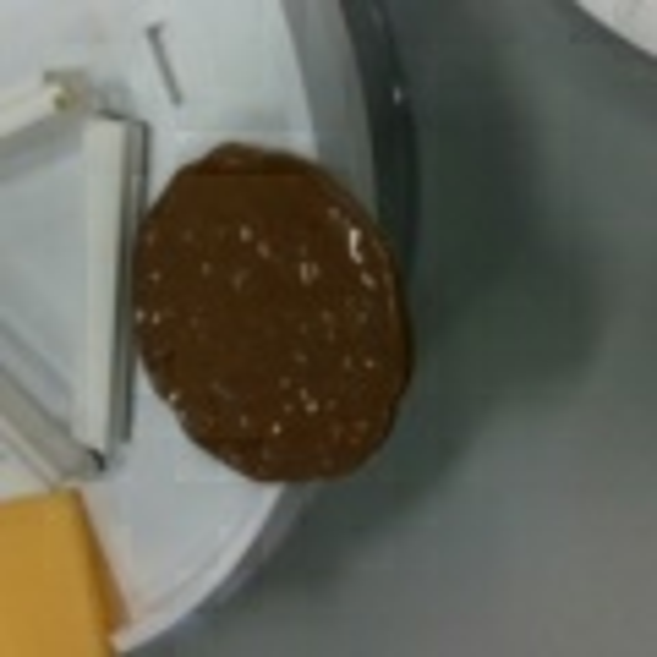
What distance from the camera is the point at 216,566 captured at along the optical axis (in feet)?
0.663

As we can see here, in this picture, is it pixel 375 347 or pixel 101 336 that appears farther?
pixel 101 336

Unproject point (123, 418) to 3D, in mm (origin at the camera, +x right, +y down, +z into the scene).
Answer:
(-58, 16, 208)

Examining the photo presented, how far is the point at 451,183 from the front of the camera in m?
0.250

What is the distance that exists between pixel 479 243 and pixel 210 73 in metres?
0.108

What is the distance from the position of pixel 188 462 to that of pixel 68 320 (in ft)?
0.150

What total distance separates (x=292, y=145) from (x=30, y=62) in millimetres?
66

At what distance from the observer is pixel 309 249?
0.164 metres

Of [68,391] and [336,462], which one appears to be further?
[68,391]

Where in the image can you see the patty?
[265, 309]

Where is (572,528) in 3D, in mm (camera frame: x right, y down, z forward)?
(69, 55, 264)

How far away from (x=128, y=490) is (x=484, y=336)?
116 millimetres

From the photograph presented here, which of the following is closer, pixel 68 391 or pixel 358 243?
pixel 358 243

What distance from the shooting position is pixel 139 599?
227mm

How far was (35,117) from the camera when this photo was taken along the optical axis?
0.556 ft

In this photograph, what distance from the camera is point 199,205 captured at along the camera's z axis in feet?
0.580

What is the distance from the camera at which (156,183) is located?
18.6 centimetres

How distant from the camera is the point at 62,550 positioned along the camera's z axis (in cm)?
22.4
